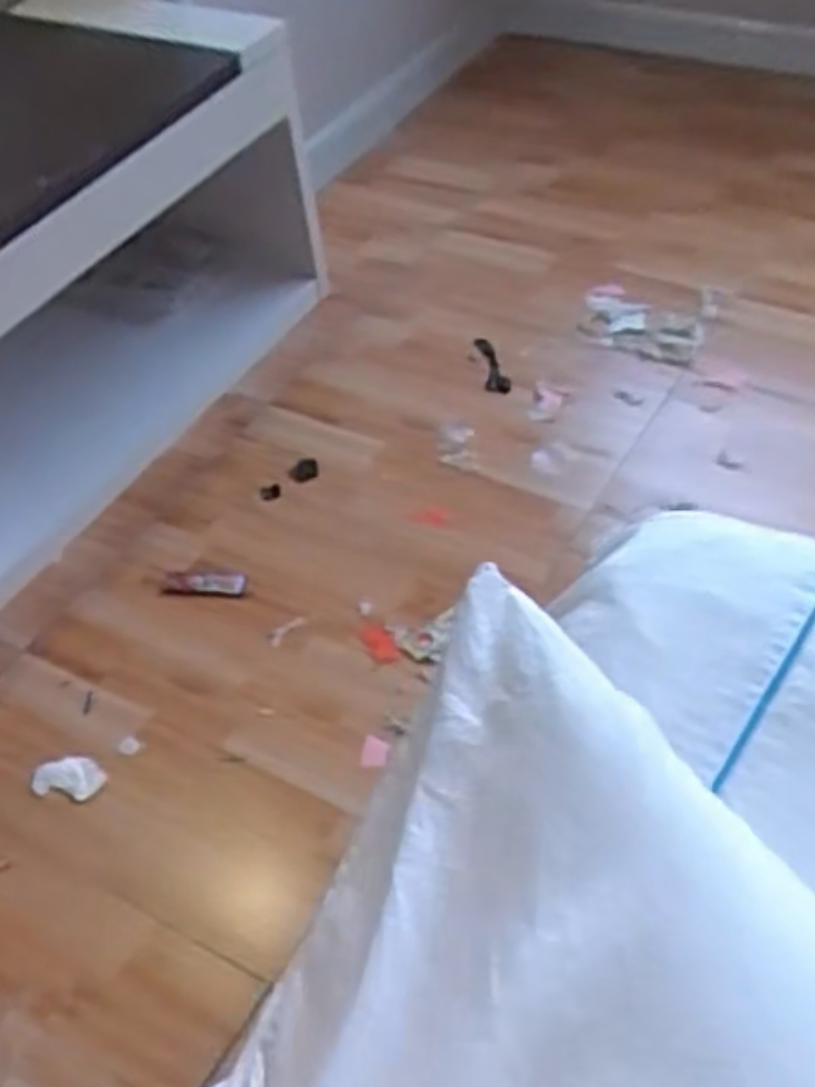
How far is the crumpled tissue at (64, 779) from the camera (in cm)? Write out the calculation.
Endpoints: (33, 772), (106, 783)
True span ≈ 9.2 cm
Span in the image = √((106 - 33)² + (783 - 772)²) = 74 px
Focal length ≈ 1140 px
Depth = focal length × true span / span in the image = 1140 × 9.2 / 74 = 141.7 cm
